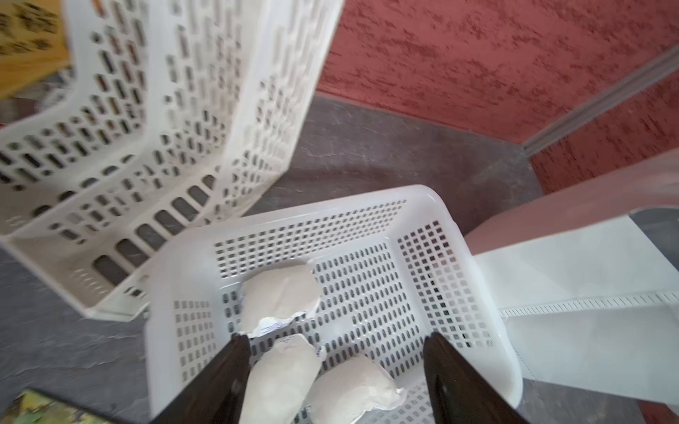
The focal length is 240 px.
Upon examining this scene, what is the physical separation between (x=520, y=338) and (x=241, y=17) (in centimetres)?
48.7

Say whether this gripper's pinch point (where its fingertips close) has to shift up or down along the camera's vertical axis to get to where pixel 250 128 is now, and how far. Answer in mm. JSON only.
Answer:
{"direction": "up", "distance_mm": 113}

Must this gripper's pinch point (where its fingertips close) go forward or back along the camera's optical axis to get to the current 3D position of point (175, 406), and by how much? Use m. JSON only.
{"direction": "back", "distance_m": 0.034}

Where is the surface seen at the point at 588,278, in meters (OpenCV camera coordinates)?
(0.248, 0.063, 0.234)

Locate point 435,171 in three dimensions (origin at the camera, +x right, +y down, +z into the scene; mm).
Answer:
(218, -80, 526)

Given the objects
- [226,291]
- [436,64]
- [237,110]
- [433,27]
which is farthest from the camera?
[436,64]

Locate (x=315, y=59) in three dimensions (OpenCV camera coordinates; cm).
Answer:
(-1.8, -12.5, 21.0)

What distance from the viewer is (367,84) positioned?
0.513 metres

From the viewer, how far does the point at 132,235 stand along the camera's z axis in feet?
0.900

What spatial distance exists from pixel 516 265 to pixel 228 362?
331 millimetres

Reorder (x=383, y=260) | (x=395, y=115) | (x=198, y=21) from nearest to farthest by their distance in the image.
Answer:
(x=198, y=21), (x=383, y=260), (x=395, y=115)

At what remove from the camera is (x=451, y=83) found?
0.531 meters

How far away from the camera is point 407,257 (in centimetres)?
38.7

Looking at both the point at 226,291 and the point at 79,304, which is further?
the point at 226,291

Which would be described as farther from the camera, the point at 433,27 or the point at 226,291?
the point at 433,27

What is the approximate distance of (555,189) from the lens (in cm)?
69.7

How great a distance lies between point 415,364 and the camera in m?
0.345

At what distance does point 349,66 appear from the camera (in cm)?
47.2

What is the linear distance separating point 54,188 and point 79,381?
0.622ft

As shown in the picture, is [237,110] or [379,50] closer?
[237,110]

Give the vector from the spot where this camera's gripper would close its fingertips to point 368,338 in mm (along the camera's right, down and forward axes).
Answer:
(45, 119, 240)

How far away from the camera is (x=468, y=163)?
58.3 centimetres

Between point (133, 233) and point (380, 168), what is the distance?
0.388 m

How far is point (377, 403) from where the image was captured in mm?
254

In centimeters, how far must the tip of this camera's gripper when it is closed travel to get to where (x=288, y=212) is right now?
17.0

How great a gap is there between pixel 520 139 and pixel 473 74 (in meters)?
0.362

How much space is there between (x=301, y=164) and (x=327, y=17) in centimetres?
23.9
